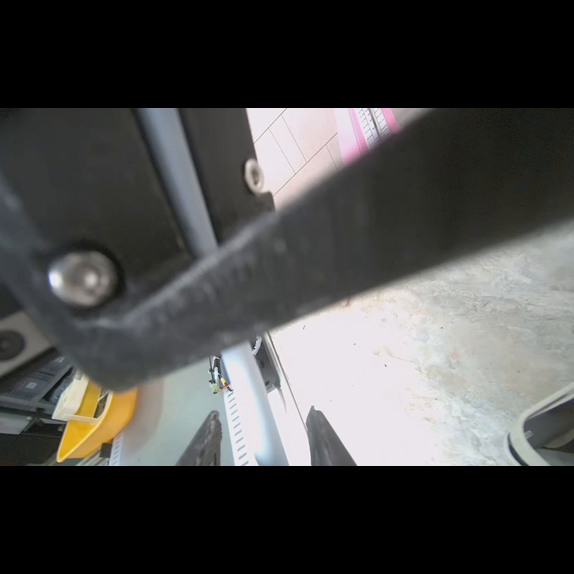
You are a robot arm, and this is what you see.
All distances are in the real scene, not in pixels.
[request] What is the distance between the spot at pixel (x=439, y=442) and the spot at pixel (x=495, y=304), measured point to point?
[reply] 0.159 m
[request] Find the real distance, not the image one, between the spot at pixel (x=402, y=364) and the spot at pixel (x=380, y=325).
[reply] 0.057 m
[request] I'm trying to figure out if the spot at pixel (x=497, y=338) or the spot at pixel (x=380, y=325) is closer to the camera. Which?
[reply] the spot at pixel (x=497, y=338)
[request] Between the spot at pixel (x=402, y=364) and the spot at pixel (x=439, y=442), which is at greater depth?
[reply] the spot at pixel (x=402, y=364)
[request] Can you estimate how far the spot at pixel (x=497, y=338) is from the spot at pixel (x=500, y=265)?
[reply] 0.091 m
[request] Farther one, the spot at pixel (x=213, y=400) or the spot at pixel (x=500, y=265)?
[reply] the spot at pixel (x=213, y=400)
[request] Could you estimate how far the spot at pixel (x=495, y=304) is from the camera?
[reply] 0.289 m
